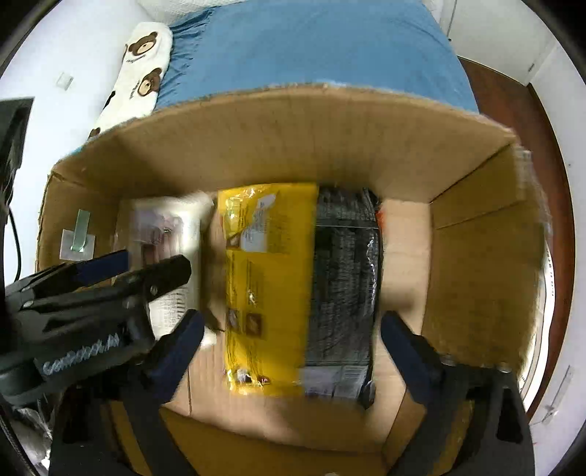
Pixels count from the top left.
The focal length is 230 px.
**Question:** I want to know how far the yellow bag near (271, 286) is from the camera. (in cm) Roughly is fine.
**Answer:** approx. 14cm

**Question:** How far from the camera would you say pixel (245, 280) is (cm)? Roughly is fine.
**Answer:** approx. 14cm

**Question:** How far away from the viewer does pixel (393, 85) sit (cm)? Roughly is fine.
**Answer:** approx. 45cm

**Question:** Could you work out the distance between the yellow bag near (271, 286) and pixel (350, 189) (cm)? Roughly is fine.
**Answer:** approx. 8cm

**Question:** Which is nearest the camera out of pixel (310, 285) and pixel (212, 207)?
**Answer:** pixel (310, 285)

